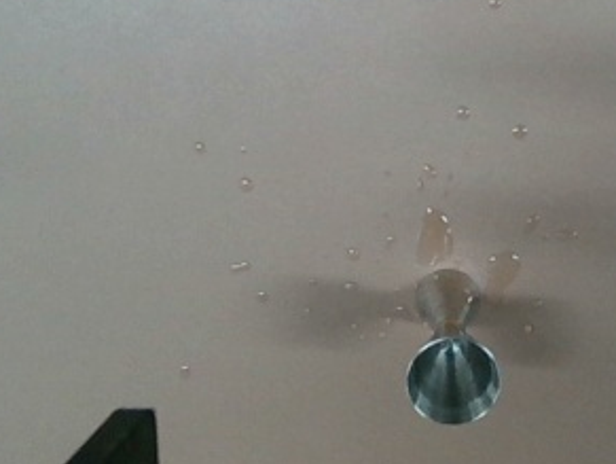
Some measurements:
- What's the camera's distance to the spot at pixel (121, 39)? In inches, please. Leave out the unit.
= 20.1
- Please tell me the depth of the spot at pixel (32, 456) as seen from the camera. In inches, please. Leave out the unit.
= 23.6
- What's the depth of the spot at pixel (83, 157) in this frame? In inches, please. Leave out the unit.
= 21.0
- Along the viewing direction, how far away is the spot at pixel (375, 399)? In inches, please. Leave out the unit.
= 21.8
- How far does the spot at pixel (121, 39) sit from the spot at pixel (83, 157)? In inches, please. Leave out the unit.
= 3.1
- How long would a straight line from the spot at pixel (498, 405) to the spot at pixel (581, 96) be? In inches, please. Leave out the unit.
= 8.3
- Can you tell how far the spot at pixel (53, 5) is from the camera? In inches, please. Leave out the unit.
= 20.1
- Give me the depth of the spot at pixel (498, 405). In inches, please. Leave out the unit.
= 21.4
